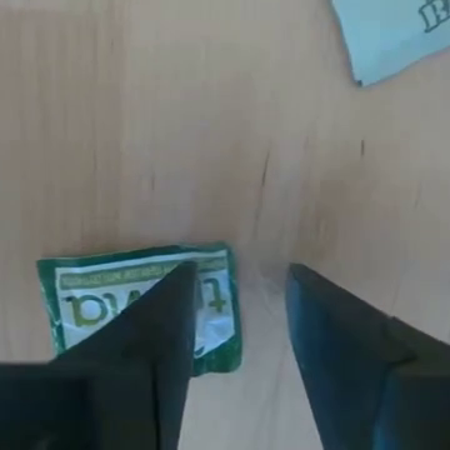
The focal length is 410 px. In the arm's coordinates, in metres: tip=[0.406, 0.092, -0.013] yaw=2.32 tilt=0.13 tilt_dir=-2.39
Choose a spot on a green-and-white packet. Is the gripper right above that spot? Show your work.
Green-and-white packet: pixel (93, 285)
Going straight down, the gripper lands at: (238, 293)
Error right in the picture ≈ -0.036 m
Error up in the picture ≈ 0.007 m
Picture right, in the arm's axes = (cos(yaw), sin(yaw)) = (cos(2.32), sin(2.32)) = (-0.681, 0.732)
Picture up, in the arm's axes = (-sin(yaw), cos(yaw)) = (-0.732, -0.681)
Move = error right × picture right + error up × picture up = -0.036 × (-0.681, 0.732) + 0.007 × (-0.732, -0.681) = (0.019, -0.031) m
New position = tip + move = (0.406, 0.092) + (0.019, -0.031) = (0.425, 0.061) m
Length of the move = √(0.019² + (-0.031)²) = 0.036 m
Lined up (within 0.02 m)? 0.036 ≥ 0.02, so no
